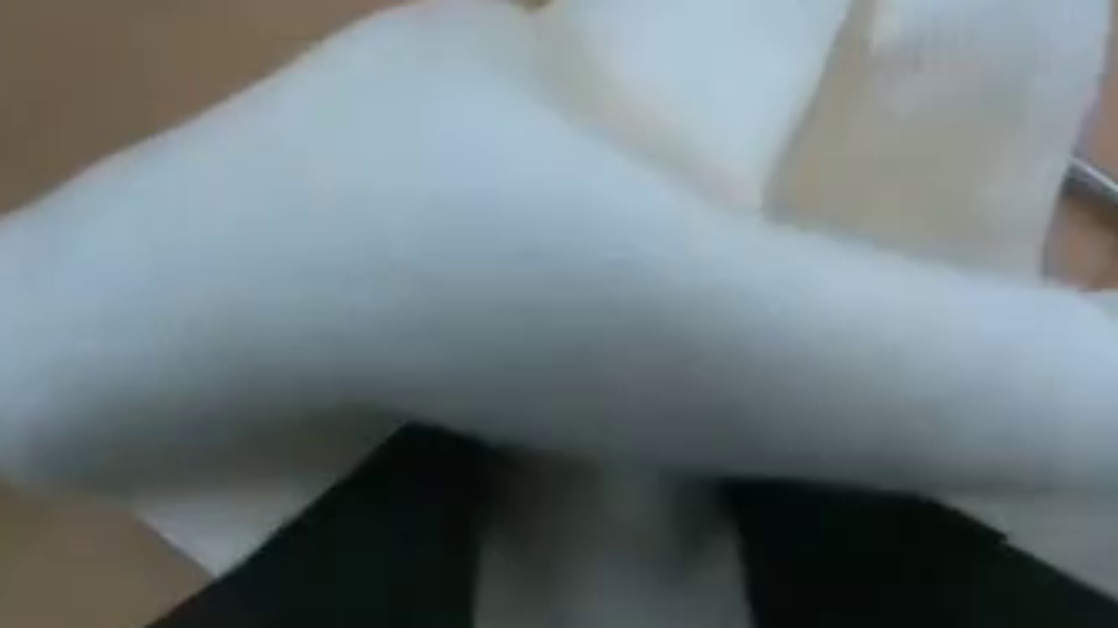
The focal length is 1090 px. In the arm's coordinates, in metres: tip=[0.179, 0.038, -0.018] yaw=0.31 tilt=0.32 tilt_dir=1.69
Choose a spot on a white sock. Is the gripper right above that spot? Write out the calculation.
White sock: at (595, 569)
Where the gripper would land: (607, 447)
Gap right in the image ~ -0.001 m
Gap up in the image ~ -0.011 m
Image right, in the arm's axes = (cos(yaw), sin(yaw)) = (cos(0.31), sin(0.31)) = (0.952, 0.305)
Image up, in the arm's axes = (-sin(yaw), cos(yaw)) = (-0.305, 0.952)
Move = gap right * image right + gap up * image up = -0.001 * (0.952, 0.305) + (-0.011) * (-0.305, 0.952) = (0.002, -0.011) m
Goal = tip + move = (0.179, 0.038) + (0.002, -0.011) = (0.181, 0.027) m
Distance to move = sqrt(0.002**2 + (-0.011)**2) = 0.011 m
Lined up (within 0.02 m)? 0.011 < 0.02, so yes
